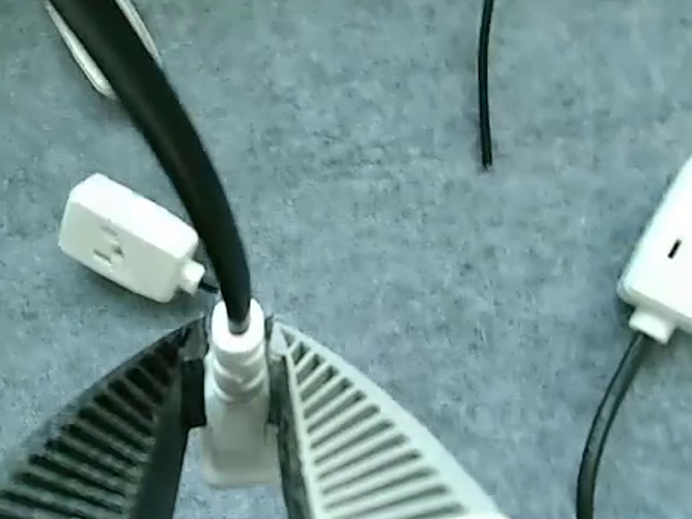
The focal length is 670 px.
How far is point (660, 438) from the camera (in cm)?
22.1
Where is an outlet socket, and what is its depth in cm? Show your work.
Position in the image: (125, 239)
Endpoints: (66, 205), (192, 274)
Size in pixels = sqrt((192 - 66)^2 + (274 - 205)^2) = 144 px
True size ≈ 5.4 cm
Distance = focal length * true size / size in pixels = 670 * 5.4 / 144 = 25.1 cm
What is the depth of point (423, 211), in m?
0.247
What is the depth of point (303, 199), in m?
0.259
